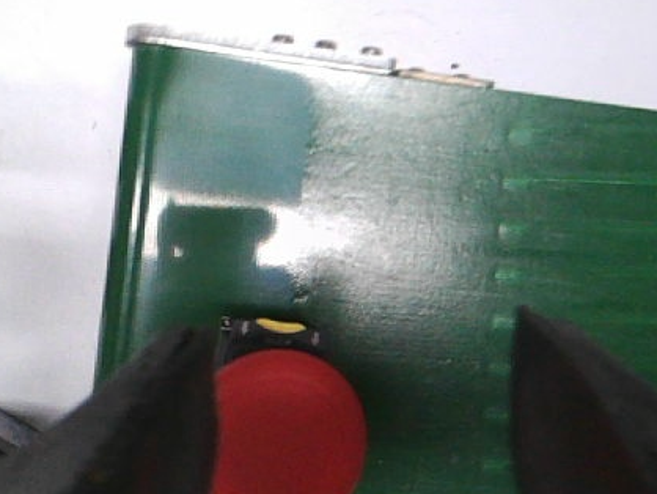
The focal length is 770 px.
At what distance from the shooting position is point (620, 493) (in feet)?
0.281

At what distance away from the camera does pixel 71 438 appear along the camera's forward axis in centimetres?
8.7

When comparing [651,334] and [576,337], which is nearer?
[576,337]

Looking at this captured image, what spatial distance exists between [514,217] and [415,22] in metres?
0.103

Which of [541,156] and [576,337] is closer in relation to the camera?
[576,337]

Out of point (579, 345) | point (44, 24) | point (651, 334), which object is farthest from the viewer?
point (44, 24)

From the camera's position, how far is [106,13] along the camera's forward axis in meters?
0.289

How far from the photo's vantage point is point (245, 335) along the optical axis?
0.760 feet

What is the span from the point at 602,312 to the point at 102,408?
0.192 m

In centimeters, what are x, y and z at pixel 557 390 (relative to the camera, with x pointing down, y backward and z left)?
(2.0, -10.6, -3.1)

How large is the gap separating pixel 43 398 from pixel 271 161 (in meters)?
0.132

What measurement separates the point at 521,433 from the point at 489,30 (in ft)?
0.731

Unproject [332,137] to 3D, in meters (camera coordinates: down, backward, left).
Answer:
(-0.033, -0.234, -0.001)

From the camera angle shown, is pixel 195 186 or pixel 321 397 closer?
pixel 321 397

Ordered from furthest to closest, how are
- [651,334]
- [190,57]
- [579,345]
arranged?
[651,334] > [190,57] > [579,345]

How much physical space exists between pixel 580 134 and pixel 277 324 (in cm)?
11.4

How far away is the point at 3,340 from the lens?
0.948 feet

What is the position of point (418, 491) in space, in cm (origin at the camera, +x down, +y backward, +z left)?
(7.5, -24.2, -2.8)

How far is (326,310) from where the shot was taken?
237 millimetres

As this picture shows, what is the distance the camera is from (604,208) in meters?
0.246

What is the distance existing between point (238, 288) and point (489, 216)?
81 millimetres

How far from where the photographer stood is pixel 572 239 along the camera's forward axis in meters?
0.246

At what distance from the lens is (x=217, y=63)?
0.228m
